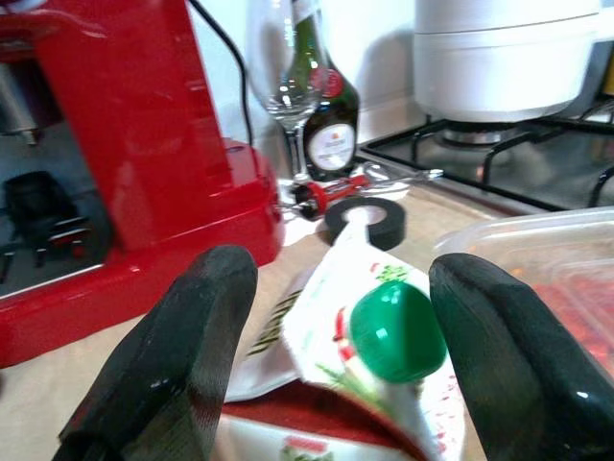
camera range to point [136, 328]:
0.07 m
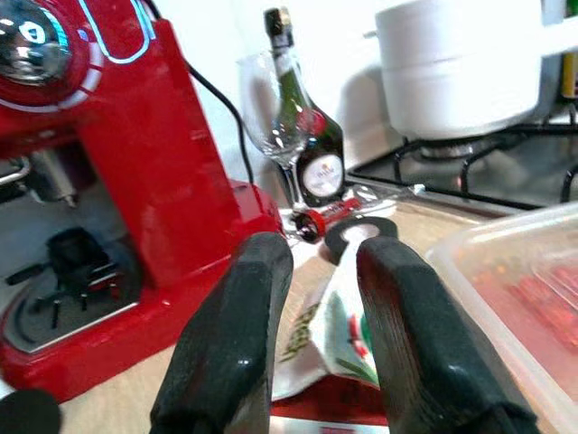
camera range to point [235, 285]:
0.07 m
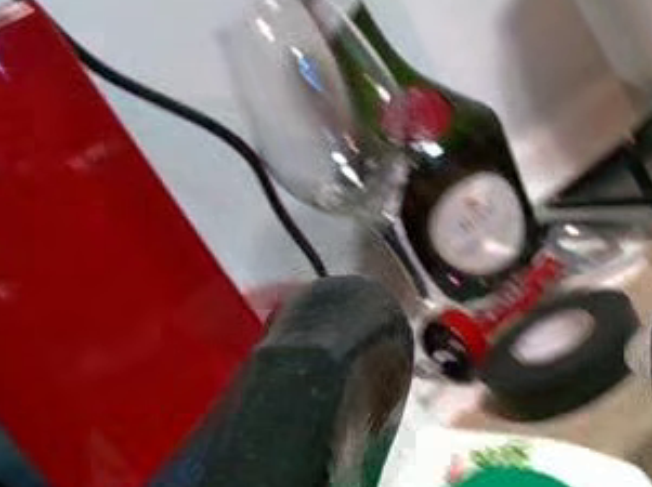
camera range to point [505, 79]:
0.63 m
